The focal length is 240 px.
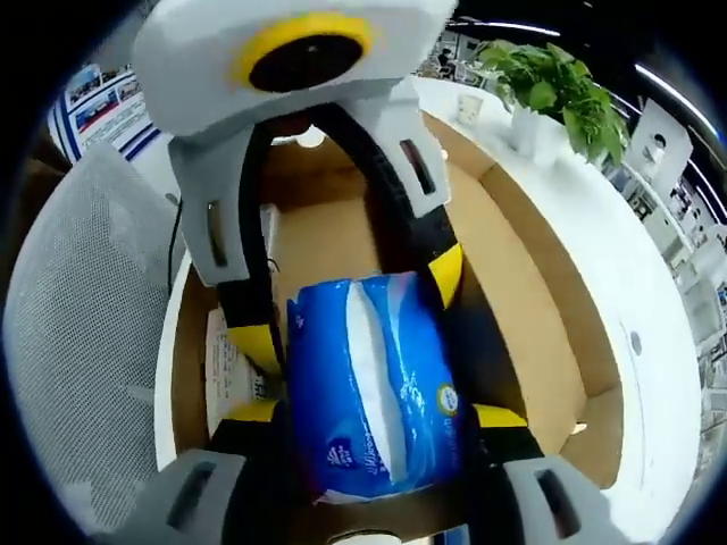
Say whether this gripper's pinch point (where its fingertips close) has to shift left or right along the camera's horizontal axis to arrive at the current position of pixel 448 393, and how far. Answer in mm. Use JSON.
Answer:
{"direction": "right", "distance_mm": 27}

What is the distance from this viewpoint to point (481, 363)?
0.364 feet

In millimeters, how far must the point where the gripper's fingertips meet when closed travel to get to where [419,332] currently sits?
37

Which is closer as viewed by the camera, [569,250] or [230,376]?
[230,376]

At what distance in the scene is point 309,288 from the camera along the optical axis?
0.475 feet

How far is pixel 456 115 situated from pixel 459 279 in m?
0.66

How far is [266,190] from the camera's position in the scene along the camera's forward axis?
226mm

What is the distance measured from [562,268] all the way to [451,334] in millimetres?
159

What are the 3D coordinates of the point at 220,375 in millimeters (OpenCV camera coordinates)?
(-81, 44, 104)

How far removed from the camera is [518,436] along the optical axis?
0.216 feet

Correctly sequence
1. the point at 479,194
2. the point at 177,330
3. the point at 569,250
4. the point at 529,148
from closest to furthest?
1. the point at 177,330
2. the point at 479,194
3. the point at 569,250
4. the point at 529,148

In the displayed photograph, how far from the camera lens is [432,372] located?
0.385 ft

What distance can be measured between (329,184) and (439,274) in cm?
18.6

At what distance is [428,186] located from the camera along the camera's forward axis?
97 millimetres

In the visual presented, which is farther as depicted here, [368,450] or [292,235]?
[292,235]

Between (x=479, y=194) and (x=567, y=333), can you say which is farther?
(x=479, y=194)

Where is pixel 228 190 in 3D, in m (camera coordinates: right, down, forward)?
(-0.053, -0.038, 0.071)

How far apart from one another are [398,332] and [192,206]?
0.12 metres

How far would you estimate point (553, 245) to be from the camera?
0.19 m

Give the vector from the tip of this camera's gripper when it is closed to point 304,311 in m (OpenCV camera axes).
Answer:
(-0.052, -0.044, 0.012)

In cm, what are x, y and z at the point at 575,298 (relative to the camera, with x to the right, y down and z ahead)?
(19.4, 0.5, 17.1)

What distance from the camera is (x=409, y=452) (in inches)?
3.71

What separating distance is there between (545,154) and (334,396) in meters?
0.61

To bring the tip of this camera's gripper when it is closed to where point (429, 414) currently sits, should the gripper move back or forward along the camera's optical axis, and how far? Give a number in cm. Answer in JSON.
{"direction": "back", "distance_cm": 2.3}

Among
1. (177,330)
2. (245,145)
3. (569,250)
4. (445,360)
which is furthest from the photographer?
(569,250)

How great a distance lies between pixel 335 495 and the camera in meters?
0.09

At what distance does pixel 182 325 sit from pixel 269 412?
65 mm
